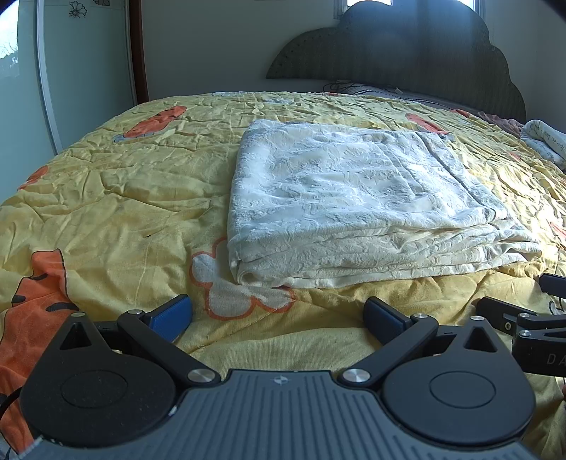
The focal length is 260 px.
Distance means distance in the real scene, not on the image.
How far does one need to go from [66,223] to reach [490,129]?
1.02m

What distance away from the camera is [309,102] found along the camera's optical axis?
1.899 ft

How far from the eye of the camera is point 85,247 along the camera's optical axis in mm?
170

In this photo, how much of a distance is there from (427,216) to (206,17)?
5.072ft

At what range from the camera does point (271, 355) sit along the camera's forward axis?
119 millimetres

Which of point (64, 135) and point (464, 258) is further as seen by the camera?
point (64, 135)

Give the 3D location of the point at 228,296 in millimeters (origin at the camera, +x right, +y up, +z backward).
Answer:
(-29, -33, -145)

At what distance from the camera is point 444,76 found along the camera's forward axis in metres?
1.19

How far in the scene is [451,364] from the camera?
2.24 inches

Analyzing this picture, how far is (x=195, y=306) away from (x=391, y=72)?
162.4cm

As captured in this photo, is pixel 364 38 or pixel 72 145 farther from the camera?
pixel 364 38

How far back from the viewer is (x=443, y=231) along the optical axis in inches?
6.60

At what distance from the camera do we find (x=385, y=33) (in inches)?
41.67

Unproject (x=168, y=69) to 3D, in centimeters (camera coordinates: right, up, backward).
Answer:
(-64.1, 97.1, -119.1)

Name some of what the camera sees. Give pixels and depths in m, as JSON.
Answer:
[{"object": "yellow bedspread", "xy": [124, 198], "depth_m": 0.227}, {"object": "cream white pants", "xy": [353, 198], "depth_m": 0.197}]

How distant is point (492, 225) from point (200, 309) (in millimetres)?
249

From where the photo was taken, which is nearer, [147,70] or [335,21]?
[335,21]

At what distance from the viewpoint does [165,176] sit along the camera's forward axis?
0.846 ft
